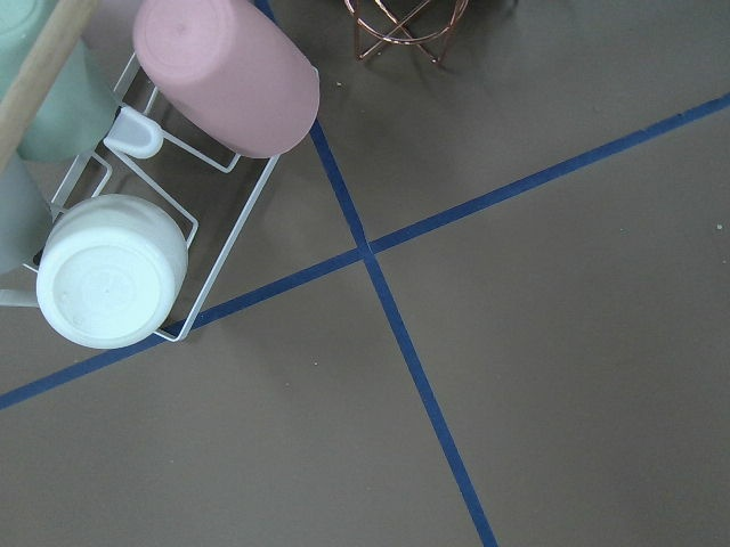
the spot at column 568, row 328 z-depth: 40.3 centimeters
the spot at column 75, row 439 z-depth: 39.5 centimeters
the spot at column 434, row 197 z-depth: 40.7 centimeters
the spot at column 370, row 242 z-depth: 40.5 centimeters
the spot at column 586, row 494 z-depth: 39.6 centimeters
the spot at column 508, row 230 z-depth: 40.6 centimeters
